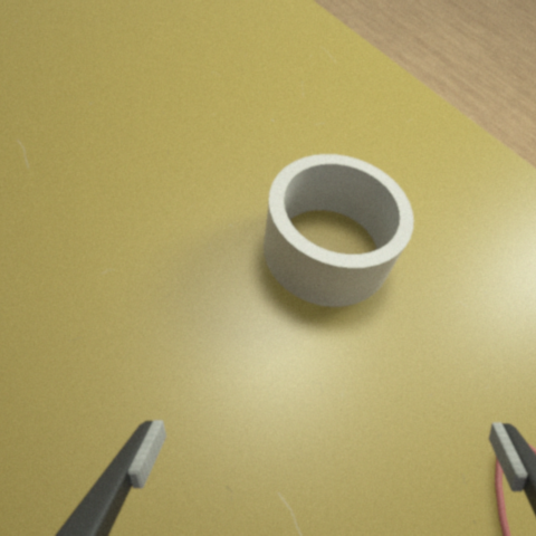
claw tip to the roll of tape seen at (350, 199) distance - 23.1 cm
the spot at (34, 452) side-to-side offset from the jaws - 14.3 cm left
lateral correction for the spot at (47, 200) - 19.0 cm left
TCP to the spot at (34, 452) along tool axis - 7.1 cm
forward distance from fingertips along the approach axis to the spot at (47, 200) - 19.9 cm
